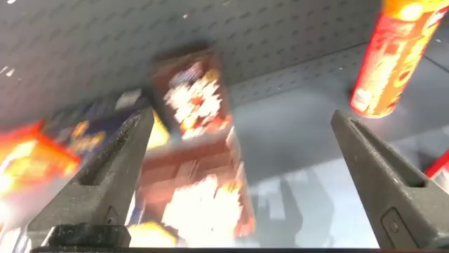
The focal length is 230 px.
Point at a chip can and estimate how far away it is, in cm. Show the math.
Pixel: (386, 60)
Edges: (371, 39), (417, 65)
Span in the image = √((417 − 371)² + (65 − 39)²) = 53 px
Real span ≈ 6.8 cm
Depth = focal length × real span ÷ span in the image = 230 × 6.8 ÷ 53 = 29.5 cm
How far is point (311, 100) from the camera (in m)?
0.416
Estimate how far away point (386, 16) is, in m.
0.272
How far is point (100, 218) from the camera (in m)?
0.067
